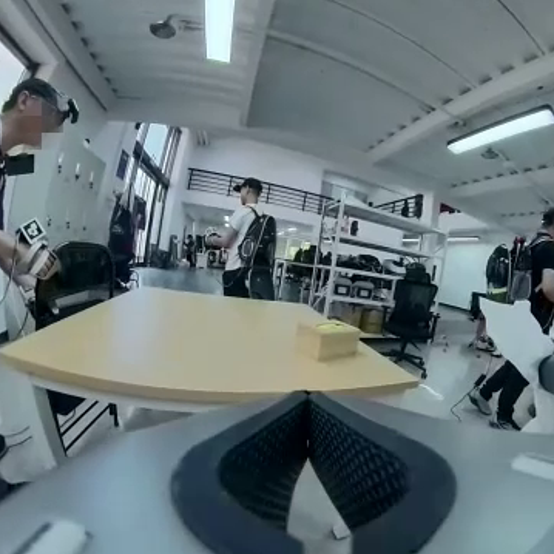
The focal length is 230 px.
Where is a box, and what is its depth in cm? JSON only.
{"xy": [329, 340], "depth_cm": 58.8}
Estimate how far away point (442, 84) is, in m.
1.47
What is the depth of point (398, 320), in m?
2.44
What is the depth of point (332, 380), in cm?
48.7
